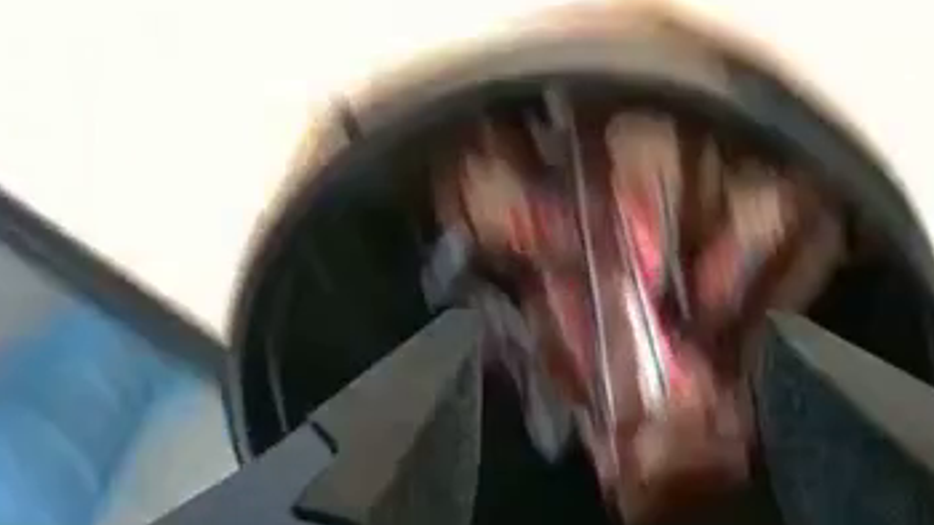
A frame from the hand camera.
1. Within 0.03 metres, is the end effector aimed at the black bowl located at (310, 273)? Yes or no?
no
2. how far in front of the tool tip is the black bowl located at (310, 273), along the approach
0.065 metres
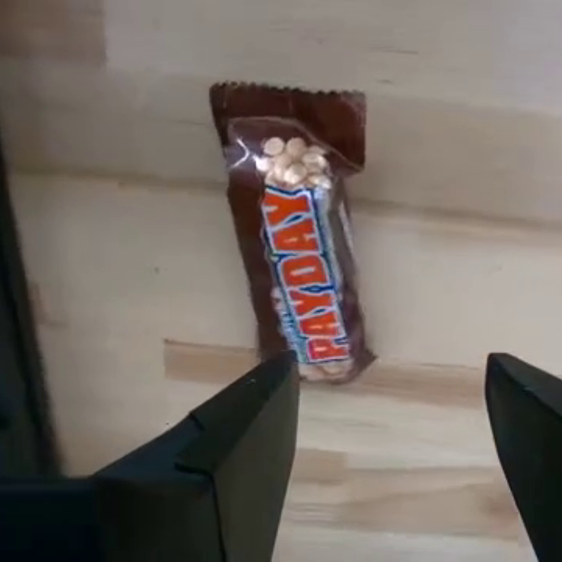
3. Within 0.02 metres, is the end effector aimed at the brown candy bar located at (300, 234)? Yes or no?
no
4. how far in front of the tool tip is the brown candy bar located at (300, 234), along the approach
0.036 metres
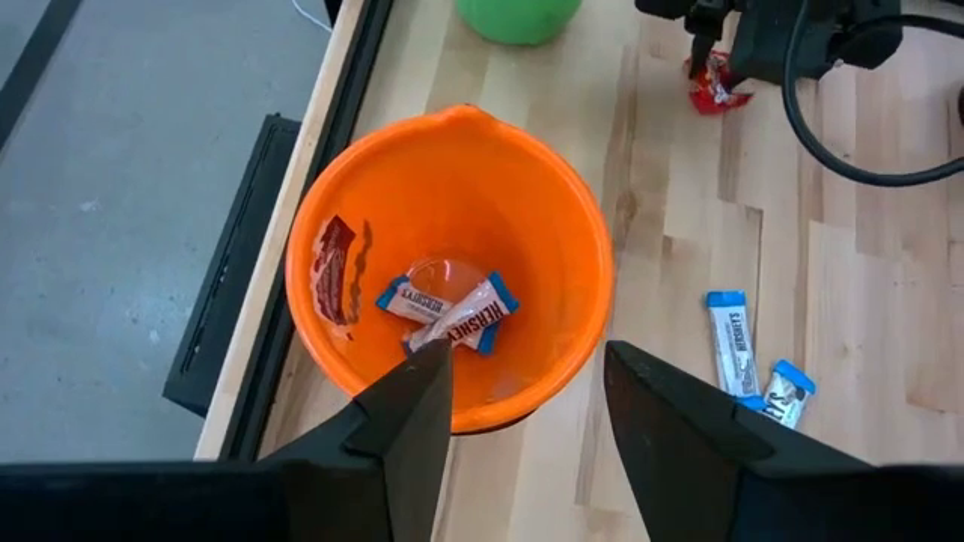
5. Within 0.016 metres, is the end effector aimed at the orange pail located at (565, 226)? Yes or no?
no
6. how far in front of the tool tip is the orange pail located at (565, 226), along the approach
0.181 metres
